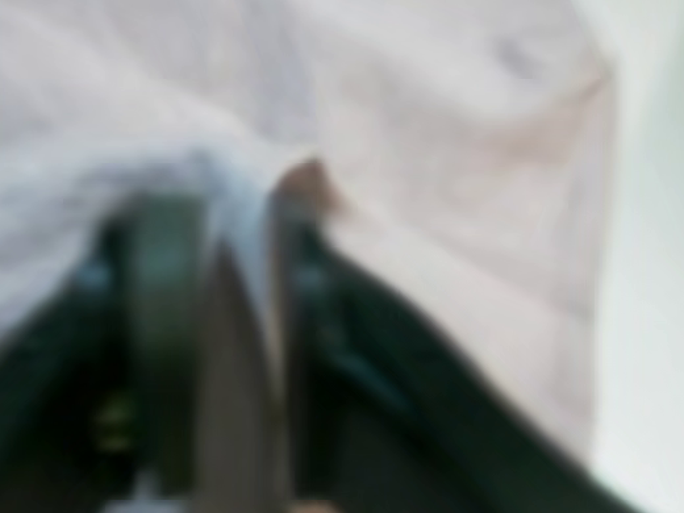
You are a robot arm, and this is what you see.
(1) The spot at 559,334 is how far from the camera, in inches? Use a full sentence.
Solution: Along the camera's viewing axis, the spot at 559,334 is 8.4 inches out.
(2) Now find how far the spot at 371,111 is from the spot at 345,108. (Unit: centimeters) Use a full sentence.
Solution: The actual distance between the spot at 345,108 and the spot at 371,111 is close to 0.8 centimeters.
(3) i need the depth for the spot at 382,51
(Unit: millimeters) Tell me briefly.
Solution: The spot at 382,51 sits 214 millimeters from the camera.
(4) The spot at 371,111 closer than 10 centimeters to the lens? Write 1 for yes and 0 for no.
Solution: 0
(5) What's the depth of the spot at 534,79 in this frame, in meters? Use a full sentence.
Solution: The spot at 534,79 lies at roughly 0.227 meters from the camera.
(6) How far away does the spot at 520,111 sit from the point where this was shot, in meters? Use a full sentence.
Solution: The spot at 520,111 has a depth from the camera of 0.223 meters.
